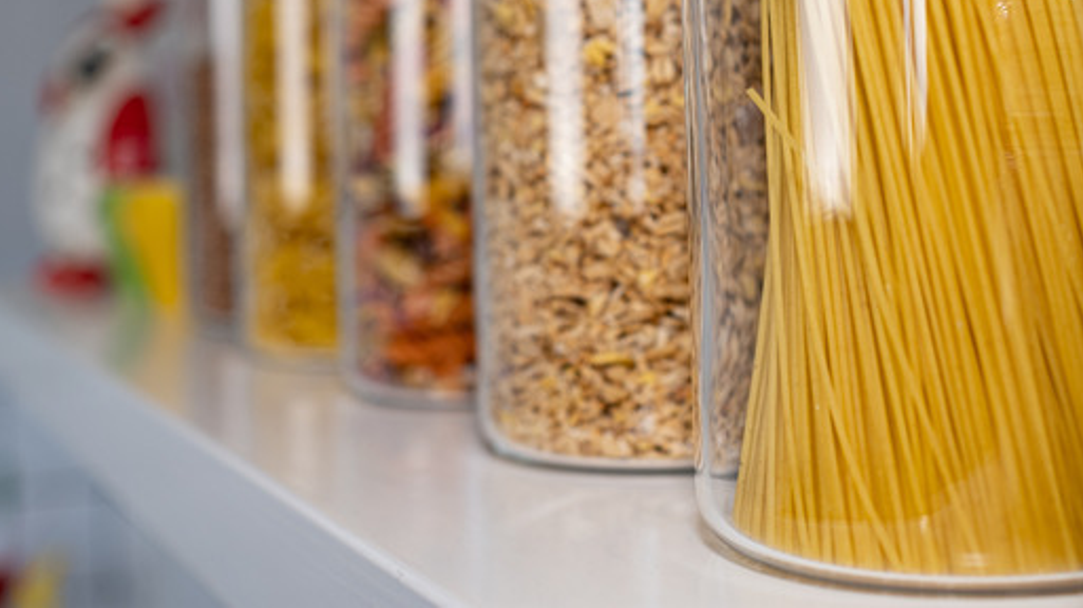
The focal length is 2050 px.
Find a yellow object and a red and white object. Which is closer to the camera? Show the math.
Yellow object: pixel (155, 237), depth ~ 100.5 cm
Red and white object: pixel (93, 138), depth ~ 112.8 cm
Comparison: 100.5 < 112.8
Closer to the camera: yellow object
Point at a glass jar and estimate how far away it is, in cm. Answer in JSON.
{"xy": [207, 36], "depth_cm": 90.2}
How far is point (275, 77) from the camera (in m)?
0.791
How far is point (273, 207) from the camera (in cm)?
78.0
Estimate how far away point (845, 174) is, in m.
0.510
